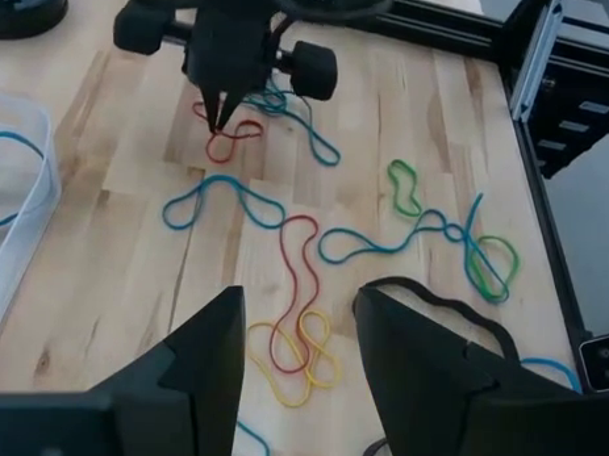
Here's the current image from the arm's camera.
Assess if the spot at (46, 37) is at a larger distance from the camera than the spot at (589, 228).
Answer:
No
what is distance of the spot at (236, 136) to the camera
Answer in cm. Leave out the unit.
Answer:
43.5
How far is it from the spot at (195, 224) over to the spot at (172, 252), in cm? Leave out the unit.
Answer:
3.5
